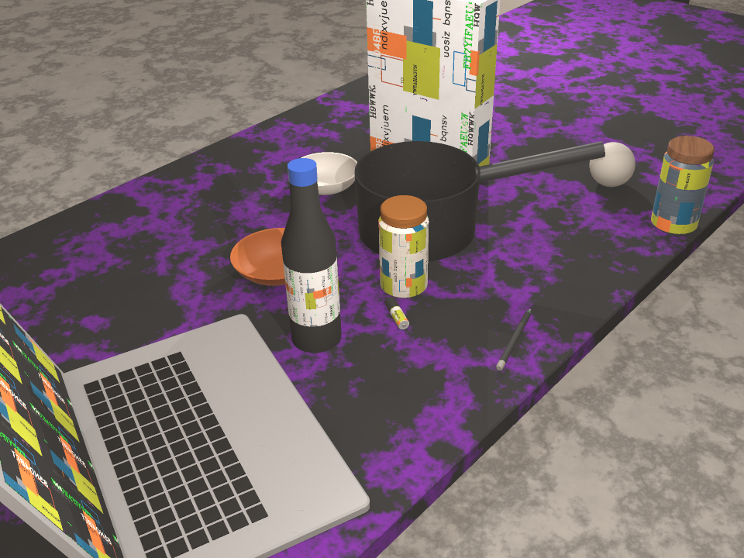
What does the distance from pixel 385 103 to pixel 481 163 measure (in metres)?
0.175

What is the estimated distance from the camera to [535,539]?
5.111 ft

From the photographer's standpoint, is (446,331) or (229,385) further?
(446,331)

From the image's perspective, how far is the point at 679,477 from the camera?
1670 mm

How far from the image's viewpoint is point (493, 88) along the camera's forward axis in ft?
3.919

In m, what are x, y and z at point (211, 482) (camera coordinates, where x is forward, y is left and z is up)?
(0.785, 0.155, -0.196)

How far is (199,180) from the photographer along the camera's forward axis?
1288 mm

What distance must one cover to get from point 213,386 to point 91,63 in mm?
3085

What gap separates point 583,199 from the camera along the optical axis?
3.981 feet

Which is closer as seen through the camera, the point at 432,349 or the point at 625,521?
the point at 432,349

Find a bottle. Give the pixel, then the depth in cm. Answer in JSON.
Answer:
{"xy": [310, 264], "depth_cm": 87.7}

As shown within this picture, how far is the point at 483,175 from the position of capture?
1.101 meters

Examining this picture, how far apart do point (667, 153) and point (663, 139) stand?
0.297m

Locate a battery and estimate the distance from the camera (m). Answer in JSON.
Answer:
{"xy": [397, 313], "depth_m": 0.985}

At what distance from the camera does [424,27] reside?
3.762 feet

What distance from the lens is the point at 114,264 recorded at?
1.108 m

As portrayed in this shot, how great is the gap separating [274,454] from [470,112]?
1.965ft

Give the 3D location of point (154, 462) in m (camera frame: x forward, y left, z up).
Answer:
(0.809, 0.216, -0.182)
